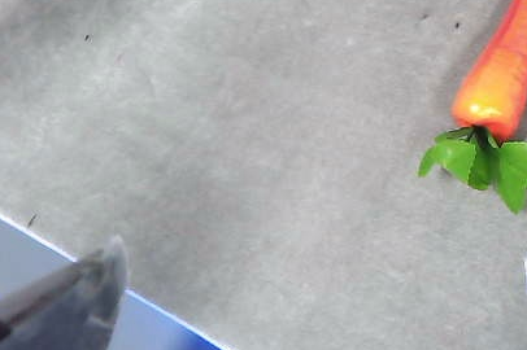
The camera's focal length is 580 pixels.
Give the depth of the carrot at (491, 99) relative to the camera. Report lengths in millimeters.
334 mm.
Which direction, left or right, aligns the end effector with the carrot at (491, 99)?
Right.
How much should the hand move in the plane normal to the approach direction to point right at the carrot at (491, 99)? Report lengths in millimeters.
Right by 91 mm, down by 23 mm.
